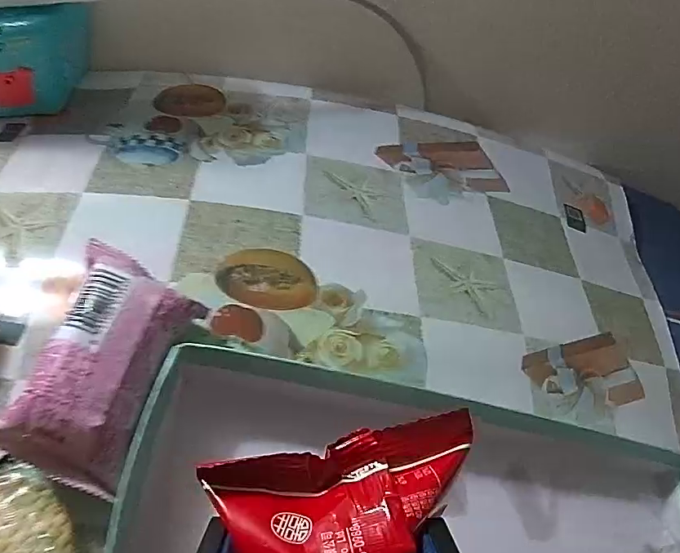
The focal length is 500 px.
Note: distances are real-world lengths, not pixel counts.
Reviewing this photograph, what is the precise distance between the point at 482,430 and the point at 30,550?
0.199 metres

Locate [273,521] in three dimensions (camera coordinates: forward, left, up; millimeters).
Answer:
(97, 14, -51)

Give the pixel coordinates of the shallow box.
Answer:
[571,418]

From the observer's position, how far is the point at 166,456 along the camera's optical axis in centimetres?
18.3

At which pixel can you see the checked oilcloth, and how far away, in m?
[366, 210], 0.313 m

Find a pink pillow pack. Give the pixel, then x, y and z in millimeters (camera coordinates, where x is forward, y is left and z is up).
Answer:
(89,365), at (168, 93, -29)

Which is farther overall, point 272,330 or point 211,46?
point 211,46

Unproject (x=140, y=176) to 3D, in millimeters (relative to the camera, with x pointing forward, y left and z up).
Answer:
(288, 119, 66)

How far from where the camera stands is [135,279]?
19.9cm

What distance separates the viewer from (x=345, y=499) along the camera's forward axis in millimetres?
102

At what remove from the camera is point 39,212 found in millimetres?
256

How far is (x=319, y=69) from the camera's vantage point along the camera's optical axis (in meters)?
0.380

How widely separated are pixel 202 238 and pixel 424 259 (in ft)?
0.420

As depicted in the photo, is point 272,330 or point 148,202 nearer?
point 272,330

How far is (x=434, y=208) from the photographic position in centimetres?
33.2

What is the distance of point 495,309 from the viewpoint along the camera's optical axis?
0.947 ft

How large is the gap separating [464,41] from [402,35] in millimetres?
48

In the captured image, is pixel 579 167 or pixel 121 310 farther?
pixel 579 167

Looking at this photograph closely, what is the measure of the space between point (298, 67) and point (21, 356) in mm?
291

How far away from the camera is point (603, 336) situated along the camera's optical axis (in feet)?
0.993
